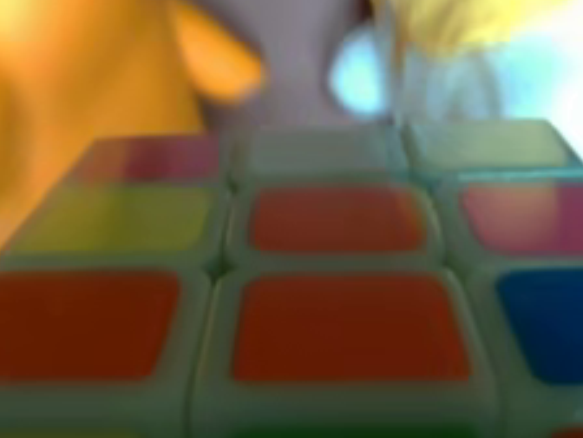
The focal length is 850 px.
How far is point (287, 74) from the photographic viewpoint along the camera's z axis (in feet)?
0.75

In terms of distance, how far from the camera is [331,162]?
0.09 m

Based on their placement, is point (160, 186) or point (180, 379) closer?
point (180, 379)

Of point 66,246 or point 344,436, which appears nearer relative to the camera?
point 344,436

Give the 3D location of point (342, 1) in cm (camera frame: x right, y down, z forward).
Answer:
(1.4, -5.9, 22.5)

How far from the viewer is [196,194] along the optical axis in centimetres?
8.7

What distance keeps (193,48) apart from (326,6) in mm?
43

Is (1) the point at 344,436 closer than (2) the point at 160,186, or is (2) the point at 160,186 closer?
(1) the point at 344,436

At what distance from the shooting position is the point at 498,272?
0.07m

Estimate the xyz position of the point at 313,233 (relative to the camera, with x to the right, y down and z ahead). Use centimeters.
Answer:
(0.2, 0.1, 7.8)

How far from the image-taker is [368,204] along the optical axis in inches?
3.25

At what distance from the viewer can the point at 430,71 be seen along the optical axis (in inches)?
6.83

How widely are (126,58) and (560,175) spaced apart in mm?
112

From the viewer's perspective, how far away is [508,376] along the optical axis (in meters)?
0.06

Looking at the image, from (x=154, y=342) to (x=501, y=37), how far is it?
0.404 ft

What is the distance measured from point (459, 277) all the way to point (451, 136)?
0.104 feet

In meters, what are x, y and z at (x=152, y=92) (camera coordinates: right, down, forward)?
(-0.030, -0.027, 0.183)

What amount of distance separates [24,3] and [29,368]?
117 millimetres

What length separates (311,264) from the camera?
2.87 inches

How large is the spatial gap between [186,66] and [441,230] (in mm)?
133

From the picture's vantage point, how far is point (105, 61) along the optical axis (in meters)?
0.17
